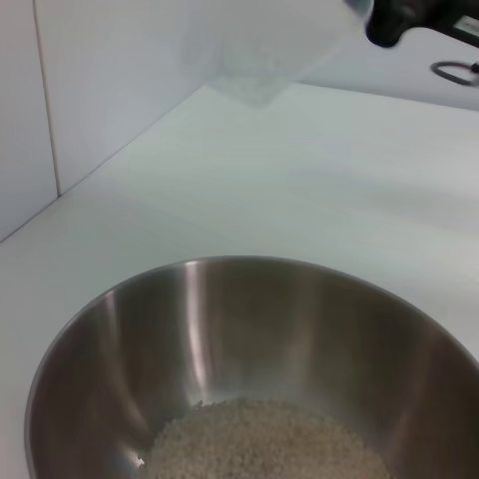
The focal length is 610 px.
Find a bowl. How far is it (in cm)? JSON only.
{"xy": [212, 329], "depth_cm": 38.7}
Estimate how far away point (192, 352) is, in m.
0.39
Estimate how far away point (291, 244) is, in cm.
53.2
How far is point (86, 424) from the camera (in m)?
0.33
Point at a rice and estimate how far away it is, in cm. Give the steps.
Position in the image: (238, 438)
Endpoints: (156, 439), (360, 439)
Span in pixels = 360 - 156 = 204 px
True span ≈ 11.9 cm
Depth = focal length · true span / span in pixels = 610 · 11.9 / 204 = 35.6 cm
